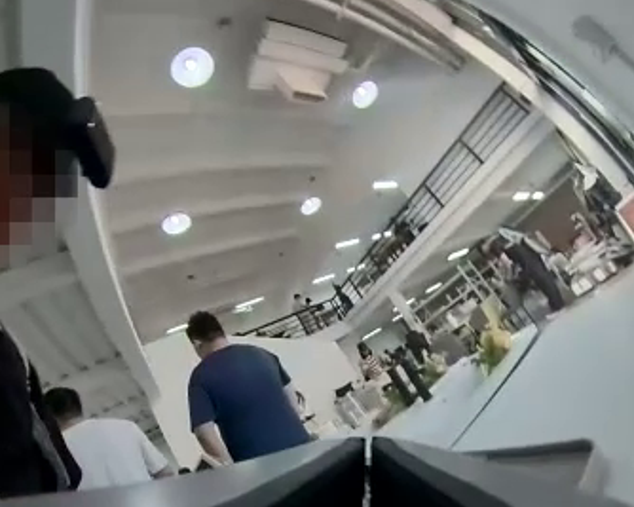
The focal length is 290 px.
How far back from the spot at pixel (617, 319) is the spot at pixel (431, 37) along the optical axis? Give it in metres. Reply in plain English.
From the camera, the spot at pixel (431, 37) is more distant than the spot at pixel (617, 319) by 3.65 m.
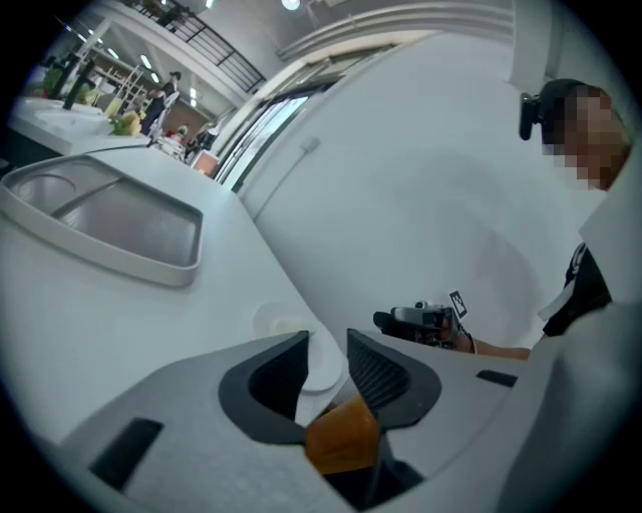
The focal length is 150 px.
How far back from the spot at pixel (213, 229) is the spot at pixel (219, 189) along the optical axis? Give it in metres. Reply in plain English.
From the camera, the spot at pixel (219, 189) is more distant than the spot at pixel (213, 229) by 0.34 m.
